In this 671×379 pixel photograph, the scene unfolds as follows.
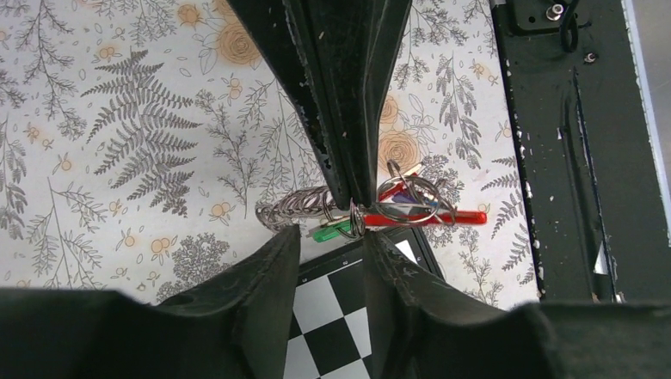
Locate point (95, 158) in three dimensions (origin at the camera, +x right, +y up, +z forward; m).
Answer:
(-0.211, 0.027, 0.323)

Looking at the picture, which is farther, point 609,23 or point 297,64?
point 609,23

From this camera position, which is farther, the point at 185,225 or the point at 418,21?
the point at 418,21

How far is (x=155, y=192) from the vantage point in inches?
12.64

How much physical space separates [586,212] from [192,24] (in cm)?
39.6

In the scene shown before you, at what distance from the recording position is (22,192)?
12.51 inches

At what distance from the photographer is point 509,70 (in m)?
0.341

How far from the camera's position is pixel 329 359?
29.0 cm

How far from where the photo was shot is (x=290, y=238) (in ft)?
0.419

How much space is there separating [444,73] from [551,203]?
15.2cm

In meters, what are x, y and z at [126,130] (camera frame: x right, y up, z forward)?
(-0.186, 0.053, 0.326)

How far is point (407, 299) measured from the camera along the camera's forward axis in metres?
0.076

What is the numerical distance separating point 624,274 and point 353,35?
1.180 feet

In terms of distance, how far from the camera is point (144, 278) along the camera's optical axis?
0.313 metres

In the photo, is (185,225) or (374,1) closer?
(374,1)

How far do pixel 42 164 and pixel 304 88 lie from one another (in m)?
0.335

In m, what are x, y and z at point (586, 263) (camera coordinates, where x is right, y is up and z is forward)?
(0.222, -0.065, 0.324)

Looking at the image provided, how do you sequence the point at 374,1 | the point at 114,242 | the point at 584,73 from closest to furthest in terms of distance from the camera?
1. the point at 374,1
2. the point at 114,242
3. the point at 584,73

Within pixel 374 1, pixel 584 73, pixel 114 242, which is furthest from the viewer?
pixel 584 73

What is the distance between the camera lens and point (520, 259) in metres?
0.324

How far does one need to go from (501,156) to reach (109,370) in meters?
0.349

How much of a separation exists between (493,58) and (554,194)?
13.6 cm

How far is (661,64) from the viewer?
1.127ft
